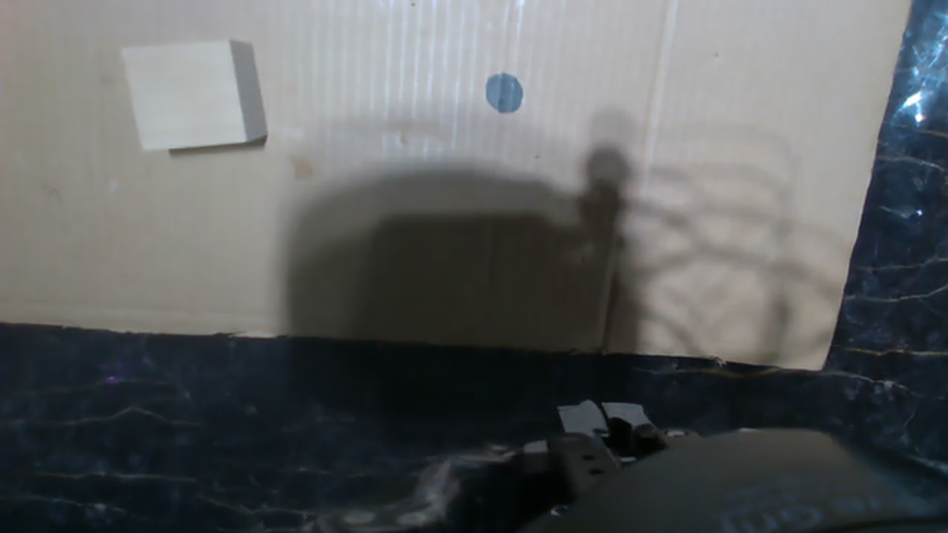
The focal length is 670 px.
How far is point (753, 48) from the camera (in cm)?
38.7
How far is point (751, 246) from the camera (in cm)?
42.1
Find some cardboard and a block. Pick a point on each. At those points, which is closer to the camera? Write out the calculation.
Cardboard: at (419, 219), depth ≈ 39.8 cm
Block: at (193, 80), depth ≈ 31.9 cm
Comparison: 31.9 < 39.8
Closer: block
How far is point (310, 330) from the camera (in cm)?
41.2
